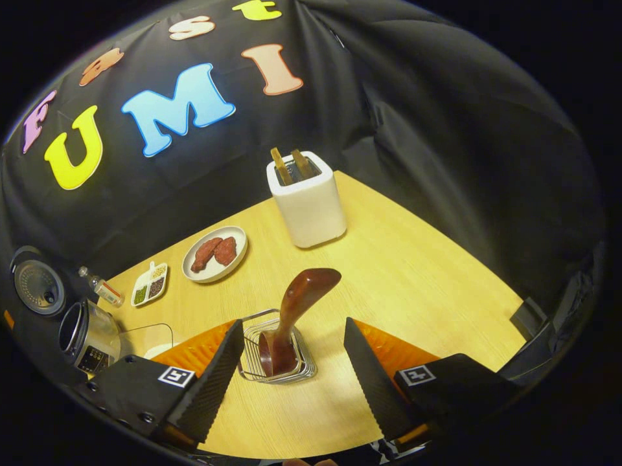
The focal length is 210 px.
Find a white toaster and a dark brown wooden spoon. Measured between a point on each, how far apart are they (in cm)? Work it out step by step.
White toaster: pixel (307, 197), depth: about 34.4 cm
Dark brown wooden spoon: pixel (296, 310), depth: about 15.0 cm
Difference across the image: about 14.2 cm
Depth difference = 34.4 - 15.0 = 19.4 cm
Distance = sqrt(difference across the image^2 + depth difference^2) = sqrt(14.2^2 + 19.4^2) = 24.0 cm
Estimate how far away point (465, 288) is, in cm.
23.4
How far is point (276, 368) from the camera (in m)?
0.188
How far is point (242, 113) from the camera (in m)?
0.596
